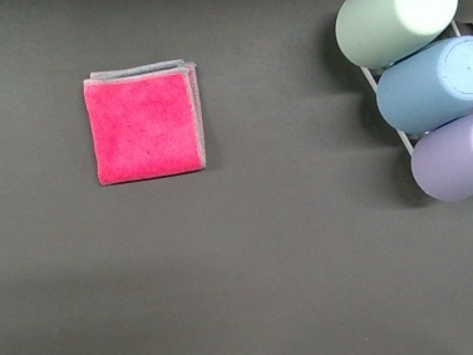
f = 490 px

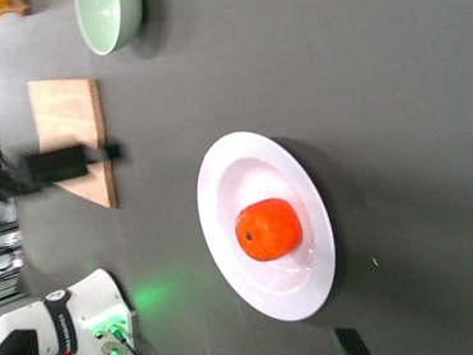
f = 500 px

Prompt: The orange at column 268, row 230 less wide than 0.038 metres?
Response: nope

